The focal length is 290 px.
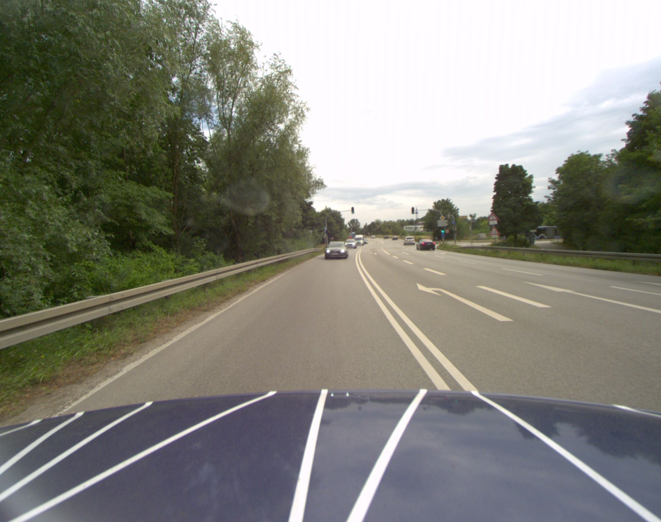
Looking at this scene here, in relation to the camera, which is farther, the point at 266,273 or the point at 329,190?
the point at 329,190

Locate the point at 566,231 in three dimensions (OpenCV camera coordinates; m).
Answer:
(33.03, -4.19, 41.45)

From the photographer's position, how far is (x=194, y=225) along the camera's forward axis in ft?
65.2

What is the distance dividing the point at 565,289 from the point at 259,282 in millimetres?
10179

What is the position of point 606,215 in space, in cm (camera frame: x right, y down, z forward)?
(2282, -378, 2448)

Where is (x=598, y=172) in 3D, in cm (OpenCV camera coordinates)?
(2983, -993, 3264)

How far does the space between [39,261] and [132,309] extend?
9.05ft

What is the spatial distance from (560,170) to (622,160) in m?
5.79

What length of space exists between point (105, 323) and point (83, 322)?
0.36 meters

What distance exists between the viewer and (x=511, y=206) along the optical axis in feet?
123

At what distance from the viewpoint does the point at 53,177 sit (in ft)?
25.7

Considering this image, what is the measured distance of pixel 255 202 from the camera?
17.1 m

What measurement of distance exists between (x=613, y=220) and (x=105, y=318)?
109 feet

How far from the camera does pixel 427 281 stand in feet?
37.7

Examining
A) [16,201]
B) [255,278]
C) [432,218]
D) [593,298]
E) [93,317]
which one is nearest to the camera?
[93,317]

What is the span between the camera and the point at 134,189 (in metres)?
12.0

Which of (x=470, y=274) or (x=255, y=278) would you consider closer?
(x=255, y=278)

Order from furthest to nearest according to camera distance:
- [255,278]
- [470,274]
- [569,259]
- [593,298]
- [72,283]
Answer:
[569,259] → [470,274] → [255,278] → [593,298] → [72,283]

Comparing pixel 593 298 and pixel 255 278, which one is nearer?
pixel 593 298

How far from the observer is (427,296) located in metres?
8.55

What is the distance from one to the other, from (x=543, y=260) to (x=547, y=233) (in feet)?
183

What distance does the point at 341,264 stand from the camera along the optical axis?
66.5 ft

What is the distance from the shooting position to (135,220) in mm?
11122
